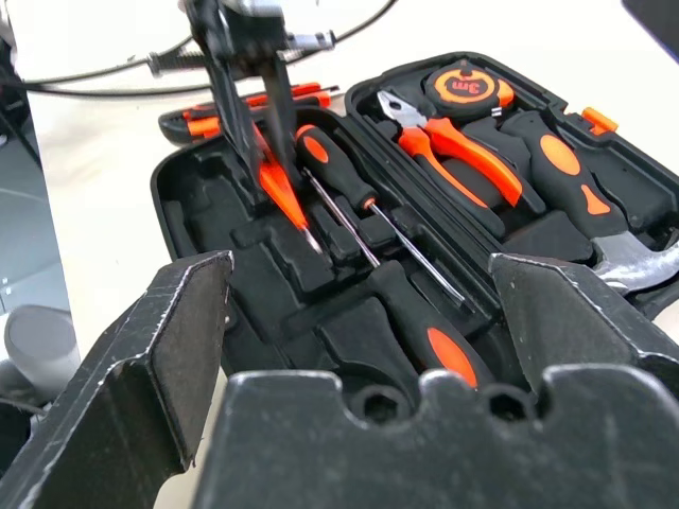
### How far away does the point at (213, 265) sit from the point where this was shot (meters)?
0.089 m.

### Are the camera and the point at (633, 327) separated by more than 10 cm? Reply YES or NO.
NO.

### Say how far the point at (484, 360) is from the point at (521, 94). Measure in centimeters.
21.3 cm.

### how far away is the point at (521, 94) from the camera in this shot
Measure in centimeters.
31.5 cm.

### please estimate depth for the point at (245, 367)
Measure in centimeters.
19.7 cm.

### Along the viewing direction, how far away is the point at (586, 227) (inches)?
9.4 in.

